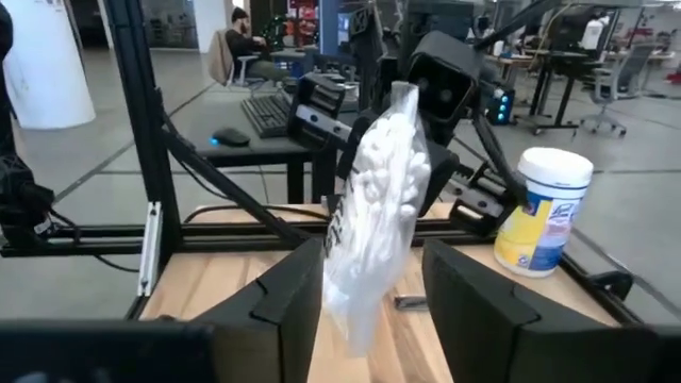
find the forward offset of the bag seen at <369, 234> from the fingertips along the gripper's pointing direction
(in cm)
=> 2.7 cm
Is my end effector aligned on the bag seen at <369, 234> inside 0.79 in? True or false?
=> true
